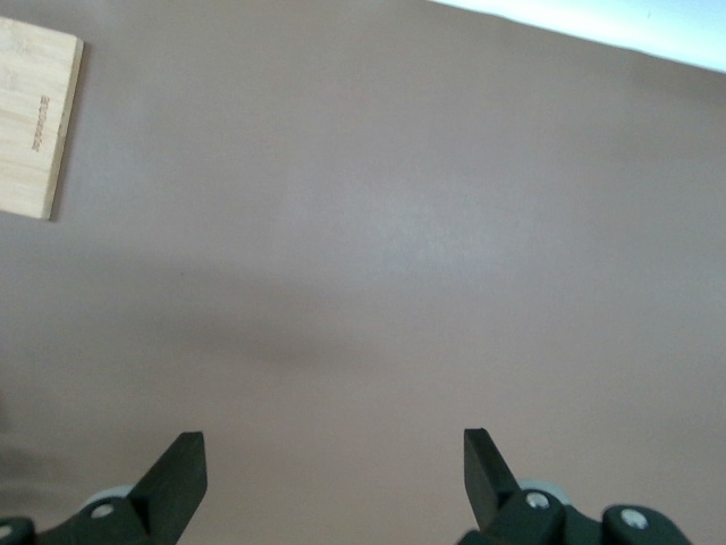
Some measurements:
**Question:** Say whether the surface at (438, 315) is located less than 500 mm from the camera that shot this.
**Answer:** nope

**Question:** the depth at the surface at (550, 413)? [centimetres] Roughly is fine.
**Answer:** 62 cm

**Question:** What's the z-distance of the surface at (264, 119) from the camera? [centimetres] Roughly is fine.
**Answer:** 58 cm

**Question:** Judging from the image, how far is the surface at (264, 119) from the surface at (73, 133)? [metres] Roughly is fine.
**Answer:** 0.25 m

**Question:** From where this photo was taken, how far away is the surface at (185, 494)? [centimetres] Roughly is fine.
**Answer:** 13 cm

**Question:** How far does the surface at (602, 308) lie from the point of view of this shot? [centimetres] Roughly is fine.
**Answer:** 61 cm

